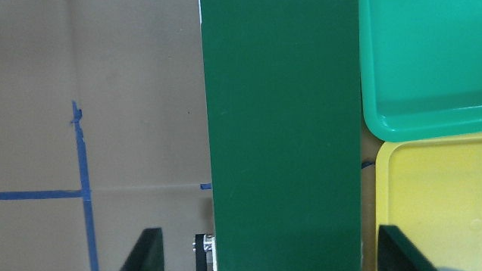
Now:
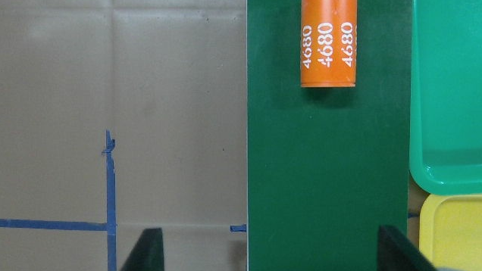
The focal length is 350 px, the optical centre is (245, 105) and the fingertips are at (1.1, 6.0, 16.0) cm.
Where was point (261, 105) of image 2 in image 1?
[217, 68]
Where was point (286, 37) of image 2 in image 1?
[238, 0]
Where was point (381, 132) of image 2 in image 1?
[332, 87]
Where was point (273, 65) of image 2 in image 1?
[228, 28]
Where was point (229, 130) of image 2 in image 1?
[193, 94]
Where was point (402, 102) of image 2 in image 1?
[352, 59]
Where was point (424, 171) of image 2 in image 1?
[378, 120]
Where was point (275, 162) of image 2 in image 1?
[234, 122]
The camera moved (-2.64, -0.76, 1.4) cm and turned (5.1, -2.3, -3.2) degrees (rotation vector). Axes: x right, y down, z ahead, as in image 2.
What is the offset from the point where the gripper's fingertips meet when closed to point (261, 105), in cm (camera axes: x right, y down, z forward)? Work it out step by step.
Same point in image 1: (217, 68)
Lens distortion: small
Without the rotation = (217, 68) rotated by (-5.1, 2.3, 3.2) degrees = (232, 98)
Shift in x = 232 - 261 = -29 px
Pixels from centre = 232 - 245 = -13 px
Depth = (focal length * move right - pixels from centre * move ahead) / shift = (350 * (-2.64) - (-13) * 1.4) / (-29) = (-924 - (-18.2)) / (-29) = -905.8 / (-29) = 31.2 cm
Right of the camera = (x - centre x) * depth / focal length = (261 - 245) * 31.2 / 350 = 1.4 cm
Down from the camera = (y - centre y) * depth / focal length = (105 - 105) * 31.2 / 350 = 0.0 cm
From the fingertips = (right, down, depth) - fingertips = (1.4, 0.0, 31.2) - (1.1, 6.0, 16.0) = (0.3, -6.0, 15.2) cm
Would closing now pinch that exact spot? no
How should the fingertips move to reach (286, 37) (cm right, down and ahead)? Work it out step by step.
Same point in image 1: (238, 0)
Lens distortion: small
Without the rotation = (238, 0) rotated by (-5.1, 2.3, 3.2) degrees = (257, 33)
Shift in x = 257 - 286 = -29 px
Pixels from centre = 257 - 245 = 12 px
Depth = (focal length * move right - pixels from centre * move ahead) / shift = (350 * (-2.64) - 12 * 1.4) / (-29) = (-924 - 16.8) / (-29) = -940.8 / (-29) = 32.4 cm
Right of the camera = (x - centre x) * depth / focal length = (286 - 245) * 32.4 / 350 = 3.8 cm
Down from the camera = (y - centre y) * depth / focal length = (37 - 105) * 32.4 / 350 = -6.3 cm
From the fingertips = (right, down, depth) - fingertips = (3.8, -6.3, 32.4) - (1.1, 6.0, 16.0) = (2.7, -12.3, 16.4) cm
Would closing now pinch that exact spot? no
